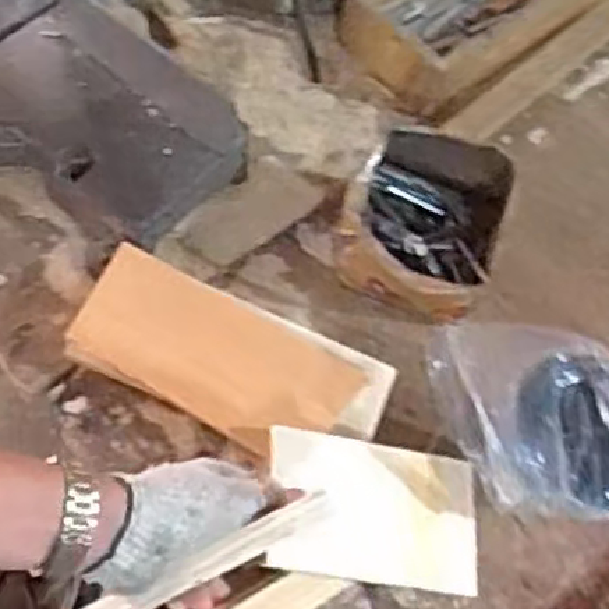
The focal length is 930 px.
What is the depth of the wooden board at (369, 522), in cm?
64.4
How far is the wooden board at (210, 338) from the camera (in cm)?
69.4
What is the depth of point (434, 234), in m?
0.70
